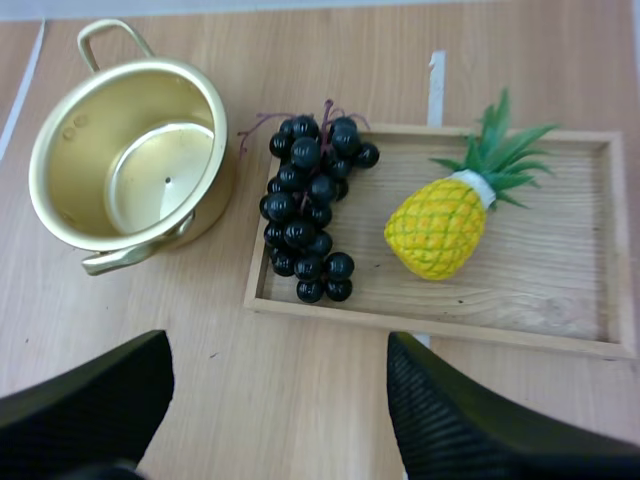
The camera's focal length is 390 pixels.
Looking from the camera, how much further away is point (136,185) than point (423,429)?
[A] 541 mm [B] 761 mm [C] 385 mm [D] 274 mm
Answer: [D] 274 mm
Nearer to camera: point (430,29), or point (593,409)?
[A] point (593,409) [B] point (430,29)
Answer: [A] point (593,409)
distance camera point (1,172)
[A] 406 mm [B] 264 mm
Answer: [A] 406 mm
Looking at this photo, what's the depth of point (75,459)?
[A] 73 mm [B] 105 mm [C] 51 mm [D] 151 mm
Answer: [A] 73 mm
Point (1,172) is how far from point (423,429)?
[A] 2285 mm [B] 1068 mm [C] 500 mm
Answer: [C] 500 mm
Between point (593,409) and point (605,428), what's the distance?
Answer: 12 mm
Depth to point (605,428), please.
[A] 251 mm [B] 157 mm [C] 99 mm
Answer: [A] 251 mm
